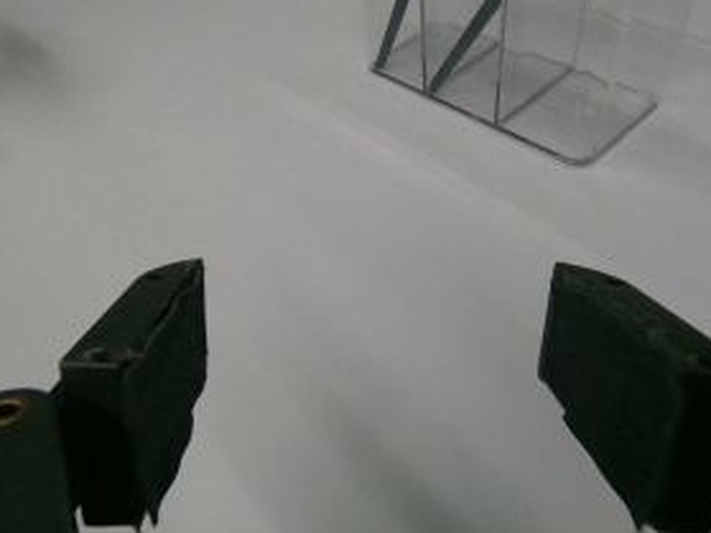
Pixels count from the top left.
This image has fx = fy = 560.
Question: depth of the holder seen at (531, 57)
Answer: 20.9 centimeters.

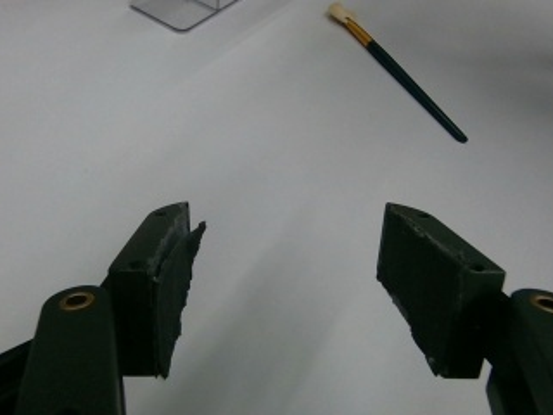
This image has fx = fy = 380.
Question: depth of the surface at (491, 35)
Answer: 34.5 centimeters.

